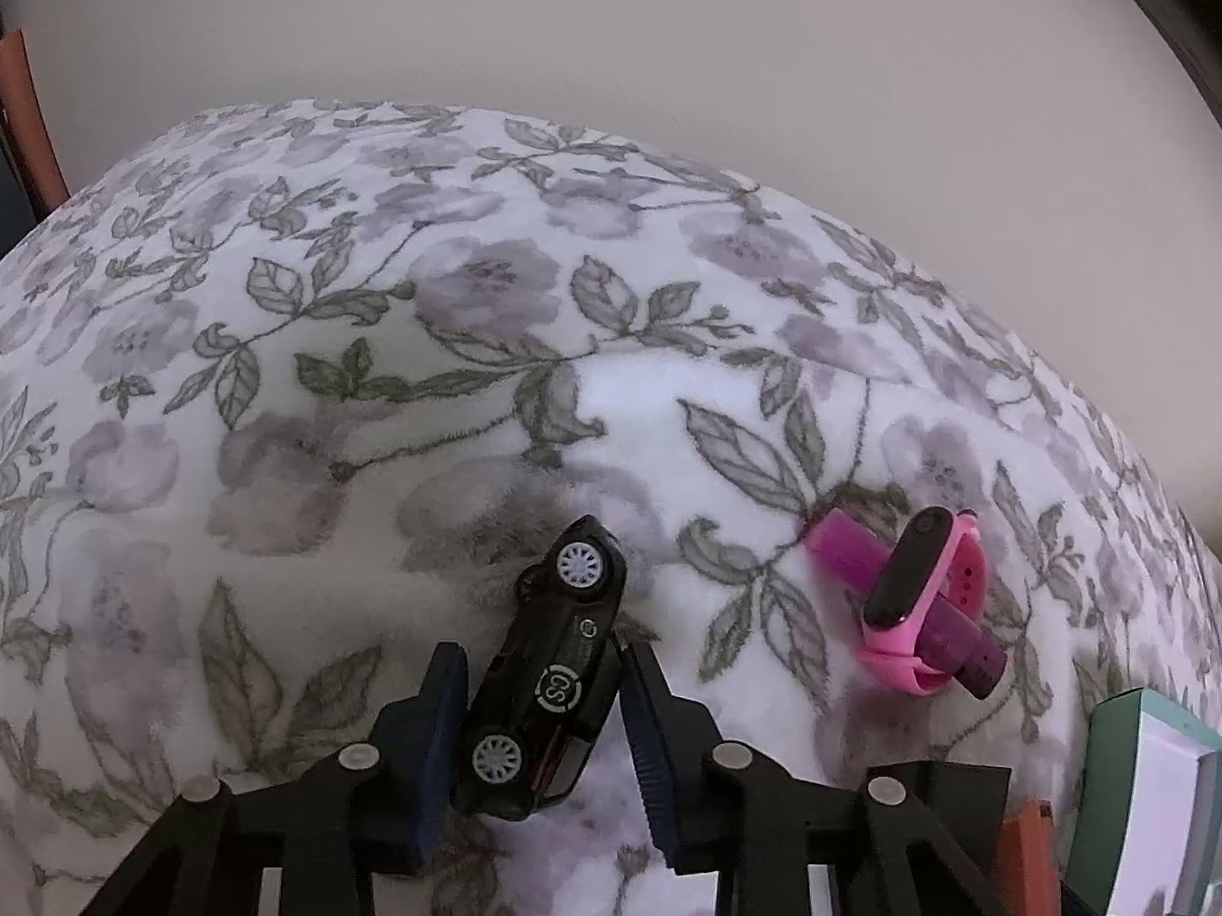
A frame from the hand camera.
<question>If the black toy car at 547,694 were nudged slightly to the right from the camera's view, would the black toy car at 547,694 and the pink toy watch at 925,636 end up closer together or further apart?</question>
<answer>closer together</answer>
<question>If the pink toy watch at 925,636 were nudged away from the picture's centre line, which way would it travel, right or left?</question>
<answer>right</answer>
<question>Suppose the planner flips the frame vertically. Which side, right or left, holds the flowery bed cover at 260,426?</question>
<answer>left</answer>
